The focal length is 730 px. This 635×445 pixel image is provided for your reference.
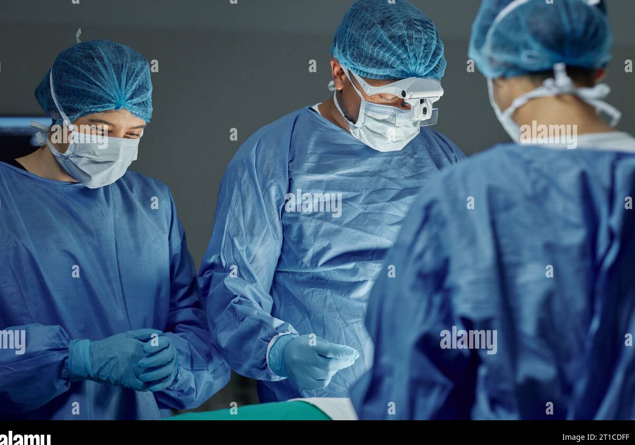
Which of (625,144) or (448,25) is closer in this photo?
(625,144)

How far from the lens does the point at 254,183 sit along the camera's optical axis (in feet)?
6.38

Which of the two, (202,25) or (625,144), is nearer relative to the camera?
(625,144)

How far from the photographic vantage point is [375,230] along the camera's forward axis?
1.91 metres

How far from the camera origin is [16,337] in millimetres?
1789

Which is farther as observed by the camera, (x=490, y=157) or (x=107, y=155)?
(x=107, y=155)

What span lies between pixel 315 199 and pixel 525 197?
2.35 feet

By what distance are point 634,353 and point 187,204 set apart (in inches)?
46.8

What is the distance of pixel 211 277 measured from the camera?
1.92m

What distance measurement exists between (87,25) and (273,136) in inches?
23.4

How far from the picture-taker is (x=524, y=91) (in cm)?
143

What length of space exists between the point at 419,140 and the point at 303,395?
2.48 feet

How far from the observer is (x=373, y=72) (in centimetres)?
192

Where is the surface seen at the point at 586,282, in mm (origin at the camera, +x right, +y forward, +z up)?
(492, 1341, -109)

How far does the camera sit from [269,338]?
1.83m

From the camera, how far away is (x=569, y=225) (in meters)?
1.34

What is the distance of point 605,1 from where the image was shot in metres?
1.51

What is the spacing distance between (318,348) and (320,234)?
0.31 metres

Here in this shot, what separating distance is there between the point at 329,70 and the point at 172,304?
30.5 inches

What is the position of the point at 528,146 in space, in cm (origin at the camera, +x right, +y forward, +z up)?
(40, 139, 14)

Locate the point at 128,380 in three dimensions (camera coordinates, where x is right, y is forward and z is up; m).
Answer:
(-0.47, 1.80, -0.39)
